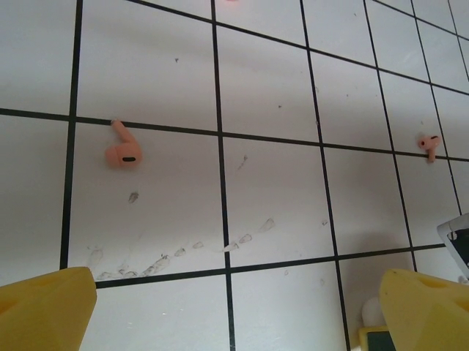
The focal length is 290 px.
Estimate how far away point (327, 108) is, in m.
0.28
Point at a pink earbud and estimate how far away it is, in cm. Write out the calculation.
Position in the image: (122, 151)
Endpoints: (123, 125), (123, 168)
Size in the image = 168 - 125 = 43 px
Physical size ~ 2.8 cm
Distance from the camera = focal length * physical size / size in the image = 290 * 2.8 / 43 = 18.9 cm
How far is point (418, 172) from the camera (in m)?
0.32
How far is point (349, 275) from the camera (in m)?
0.24
